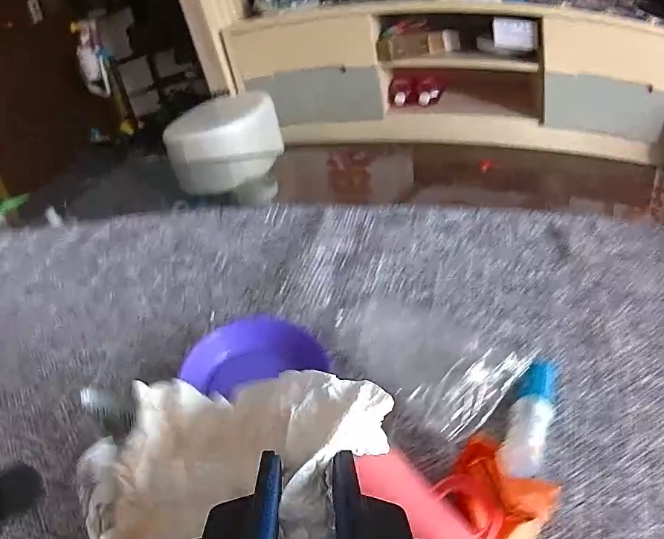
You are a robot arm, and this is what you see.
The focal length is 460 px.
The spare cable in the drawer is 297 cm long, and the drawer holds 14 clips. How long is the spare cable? 297 cm
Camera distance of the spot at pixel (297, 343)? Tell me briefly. Roughly 9.3 inches from the viewpoint.
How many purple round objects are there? There is one purple round object.
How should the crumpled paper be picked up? Pinch a raised fold gently so that it doesn't tear.
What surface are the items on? A grey, fabric-like surface
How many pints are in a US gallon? There are 8 pints in a US gallon.
